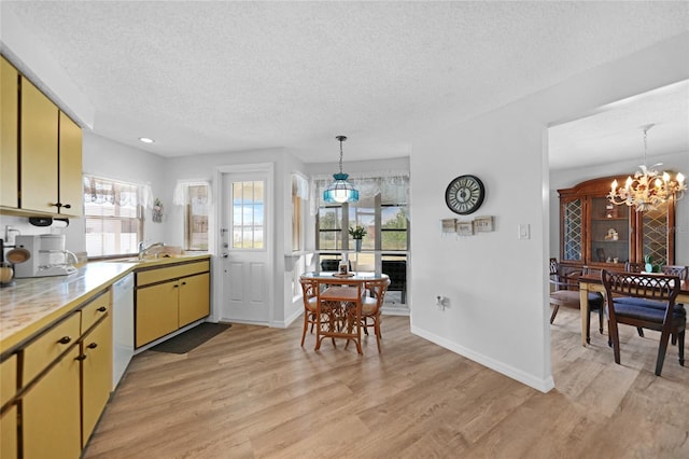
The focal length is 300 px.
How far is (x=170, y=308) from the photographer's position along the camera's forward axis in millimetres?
3377

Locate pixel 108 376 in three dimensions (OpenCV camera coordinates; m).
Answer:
(-1.62, 1.01, 2.03)

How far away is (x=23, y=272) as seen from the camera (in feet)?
6.84

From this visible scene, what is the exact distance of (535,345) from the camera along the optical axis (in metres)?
2.40

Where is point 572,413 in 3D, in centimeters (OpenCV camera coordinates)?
(156, 126, 204)

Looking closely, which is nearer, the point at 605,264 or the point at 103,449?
the point at 103,449

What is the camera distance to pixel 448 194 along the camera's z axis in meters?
3.18

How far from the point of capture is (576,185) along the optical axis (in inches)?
194

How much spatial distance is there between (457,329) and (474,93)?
7.38 ft

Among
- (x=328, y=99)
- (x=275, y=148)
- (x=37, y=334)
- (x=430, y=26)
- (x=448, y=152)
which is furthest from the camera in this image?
(x=275, y=148)

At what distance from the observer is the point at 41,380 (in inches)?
46.6

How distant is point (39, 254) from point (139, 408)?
1.31 m

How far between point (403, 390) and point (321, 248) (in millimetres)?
2836

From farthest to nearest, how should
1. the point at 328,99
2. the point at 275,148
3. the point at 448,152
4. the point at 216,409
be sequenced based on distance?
the point at 275,148 → the point at 448,152 → the point at 328,99 → the point at 216,409

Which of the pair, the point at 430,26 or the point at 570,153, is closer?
the point at 430,26

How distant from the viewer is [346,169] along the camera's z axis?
4.66m

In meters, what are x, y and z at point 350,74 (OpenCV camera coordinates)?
(0.04, -1.09, 2.10)

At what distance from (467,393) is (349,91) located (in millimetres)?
2526

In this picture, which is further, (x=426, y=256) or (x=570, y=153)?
(x=570, y=153)

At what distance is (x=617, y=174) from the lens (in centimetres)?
460

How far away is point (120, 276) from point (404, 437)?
91.9 inches

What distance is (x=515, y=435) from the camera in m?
1.82

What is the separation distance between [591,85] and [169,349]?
14.2ft
